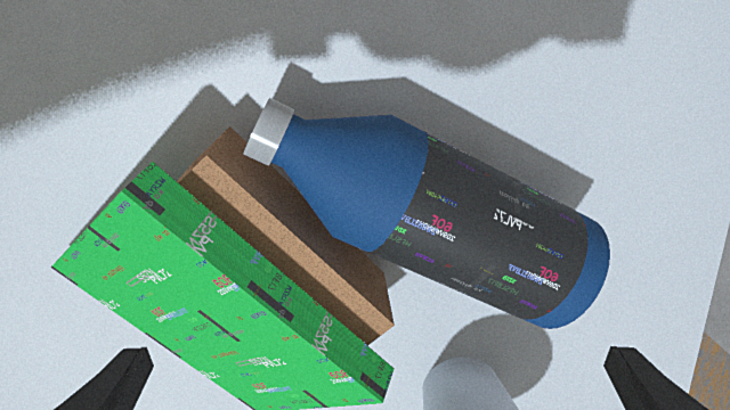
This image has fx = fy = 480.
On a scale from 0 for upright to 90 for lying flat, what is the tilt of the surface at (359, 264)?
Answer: 0 degrees
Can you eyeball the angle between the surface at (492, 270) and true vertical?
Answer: 82 degrees
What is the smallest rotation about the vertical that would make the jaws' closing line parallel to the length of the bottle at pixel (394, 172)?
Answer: 29 degrees
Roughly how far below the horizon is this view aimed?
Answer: 67 degrees
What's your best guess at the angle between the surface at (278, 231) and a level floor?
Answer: 1 degree
